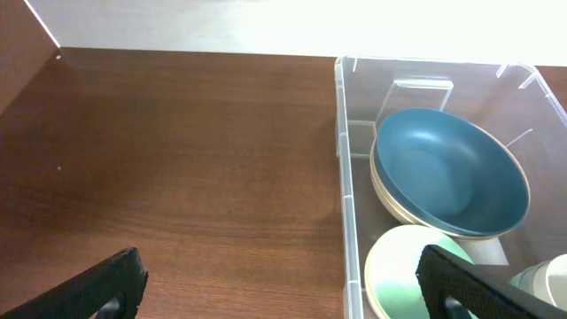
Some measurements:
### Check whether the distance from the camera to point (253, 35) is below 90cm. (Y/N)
Y.

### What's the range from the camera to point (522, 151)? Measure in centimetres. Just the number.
39.7

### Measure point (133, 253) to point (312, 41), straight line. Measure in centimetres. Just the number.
59.5

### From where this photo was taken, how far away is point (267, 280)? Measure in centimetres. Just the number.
36.9

